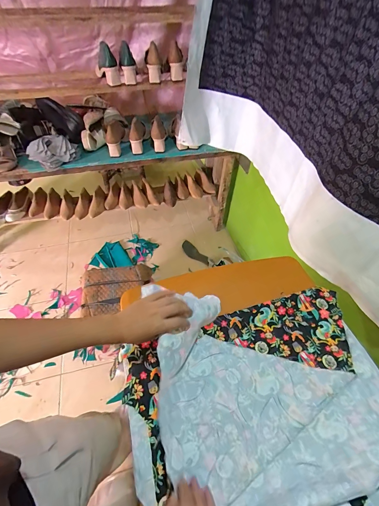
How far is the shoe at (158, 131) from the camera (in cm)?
112.2
